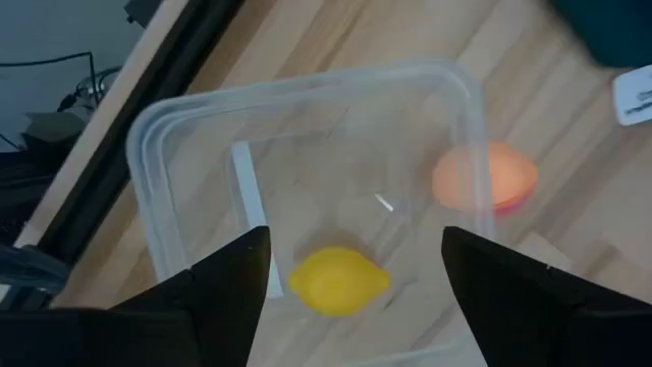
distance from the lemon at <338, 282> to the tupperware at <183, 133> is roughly 14.0 centimeters
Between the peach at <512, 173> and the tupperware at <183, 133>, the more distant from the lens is the tupperware.
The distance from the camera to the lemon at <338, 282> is 20.2 centimeters.
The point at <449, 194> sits 19.6 centimeters from the camera.
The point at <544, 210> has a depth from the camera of 23.4 centimeters.
